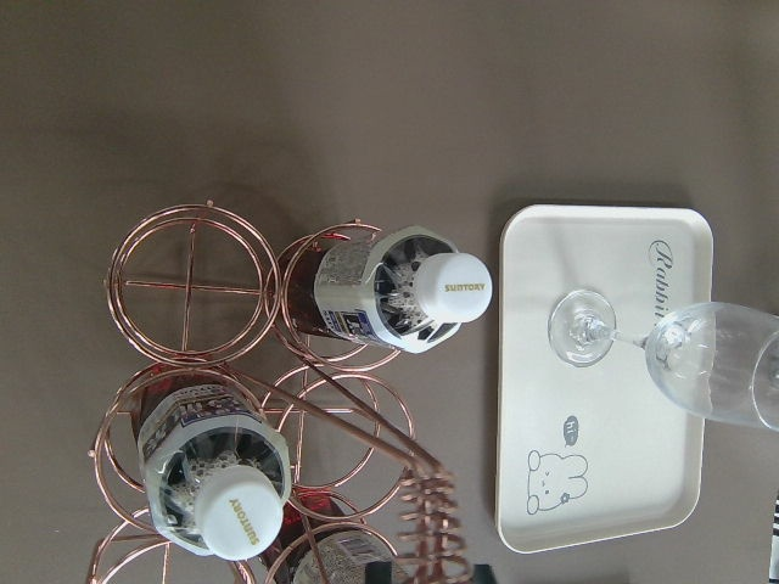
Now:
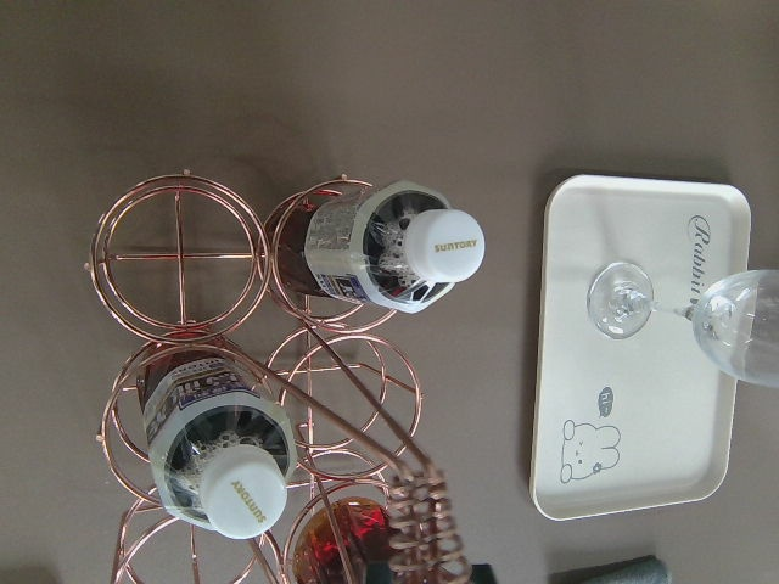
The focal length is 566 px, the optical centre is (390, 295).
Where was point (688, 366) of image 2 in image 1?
[655, 392]
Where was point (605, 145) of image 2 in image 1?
[561, 173]
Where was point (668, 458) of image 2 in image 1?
[638, 485]
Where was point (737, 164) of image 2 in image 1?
[698, 188]
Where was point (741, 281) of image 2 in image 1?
[692, 313]
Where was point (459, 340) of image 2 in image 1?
[417, 373]
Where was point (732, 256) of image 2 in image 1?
[695, 280]
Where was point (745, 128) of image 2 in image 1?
[704, 152]
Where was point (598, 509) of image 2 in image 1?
[566, 540]
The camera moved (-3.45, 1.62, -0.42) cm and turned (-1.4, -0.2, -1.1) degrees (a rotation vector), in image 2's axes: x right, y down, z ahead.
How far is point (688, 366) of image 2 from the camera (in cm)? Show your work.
In image 1: (655, 392)
Lens distortion: small
Without the rotation = (655, 392) rotated by (1.4, 0.2, 1.1) degrees = (655, 383)
Disparity in x = 655 - 688 = -33 px
Pixels from centre = 655 - 390 = 265 px
Depth = (focal length * move right - pixels from centre * move ahead) / disparity = (566 * (-3.45) - 265 * (-0.42)) / (-33) = (-1952.7 - (-111.3)) / (-33) = -1841.4 / (-33) = 55.8 cm
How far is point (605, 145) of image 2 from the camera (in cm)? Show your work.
In image 1: (561, 173)
Lens distortion: small
Without the rotation = (561, 173) rotated by (1.4, 0.2, 1.1) degrees = (567, 162)
Disparity in x = 567 - 605 = -38 px
Pixels from centre = 567 - 390 = 177 px
Depth = (focal length * move right - pixels from centre * move ahead) / disparity = (566 * (-3.45) - 177 * (-0.42)) / (-38) = (-1952.7 - (-74.34)) / (-38) = -1878.36 / (-38) = 49.4 cm
